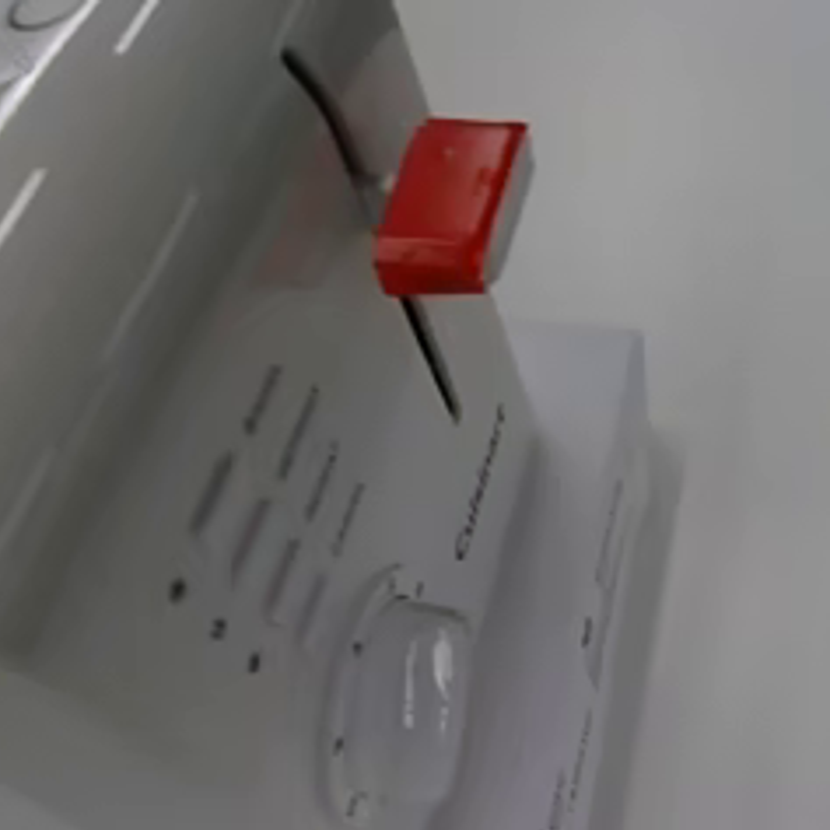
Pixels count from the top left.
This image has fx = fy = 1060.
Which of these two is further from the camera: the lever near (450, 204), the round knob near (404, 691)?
the round knob

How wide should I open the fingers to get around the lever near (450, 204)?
2.1 cm

